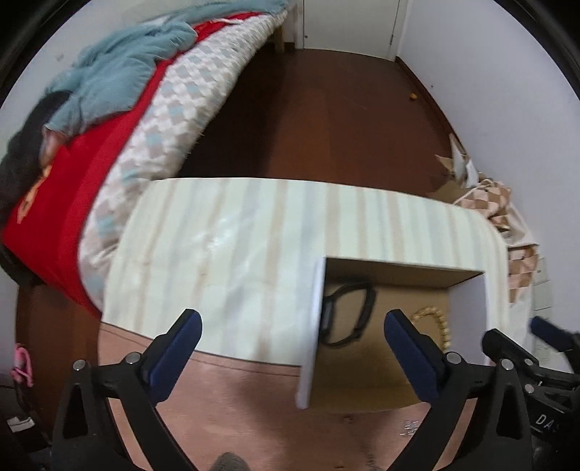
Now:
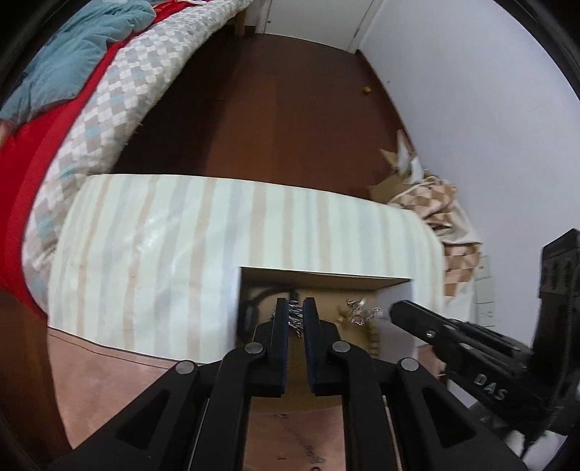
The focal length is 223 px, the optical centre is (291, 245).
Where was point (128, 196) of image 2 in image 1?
[196, 198]
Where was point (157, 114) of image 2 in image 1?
[211, 130]
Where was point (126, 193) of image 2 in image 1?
[195, 195]
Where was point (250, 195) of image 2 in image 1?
[323, 196]
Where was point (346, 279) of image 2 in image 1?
[425, 272]
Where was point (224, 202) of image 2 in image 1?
[298, 203]
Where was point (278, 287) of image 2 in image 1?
[355, 283]
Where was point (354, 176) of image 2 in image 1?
[412, 184]
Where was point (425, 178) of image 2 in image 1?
[480, 182]
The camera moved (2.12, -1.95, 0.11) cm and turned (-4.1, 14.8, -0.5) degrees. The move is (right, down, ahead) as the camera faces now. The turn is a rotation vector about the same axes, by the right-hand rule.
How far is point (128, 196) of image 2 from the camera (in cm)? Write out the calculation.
Same point in image 1: (196, 198)
Lens distortion: too large to triangulate
Depth by eye ≈ 22.8 cm
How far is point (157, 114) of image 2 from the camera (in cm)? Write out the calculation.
Same point in image 1: (211, 130)
Lens distortion: too large to triangulate
Depth by eye ≈ 77.2 cm
